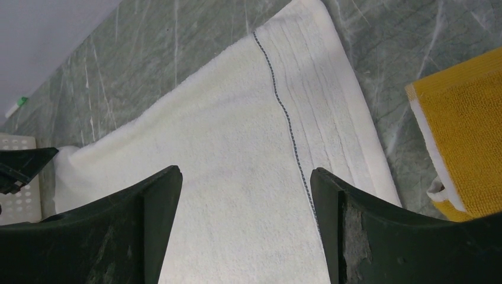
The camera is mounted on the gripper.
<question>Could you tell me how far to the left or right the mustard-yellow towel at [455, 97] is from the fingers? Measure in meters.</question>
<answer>I'd say 0.144 m to the right.</answer>
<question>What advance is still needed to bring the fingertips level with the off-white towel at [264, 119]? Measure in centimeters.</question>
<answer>Around 10.7 cm to go.</answer>
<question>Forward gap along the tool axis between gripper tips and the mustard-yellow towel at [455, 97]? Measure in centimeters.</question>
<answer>5.6 cm in the pointing direction.</answer>
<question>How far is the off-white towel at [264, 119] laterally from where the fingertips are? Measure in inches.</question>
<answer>0.6 in to the right.</answer>
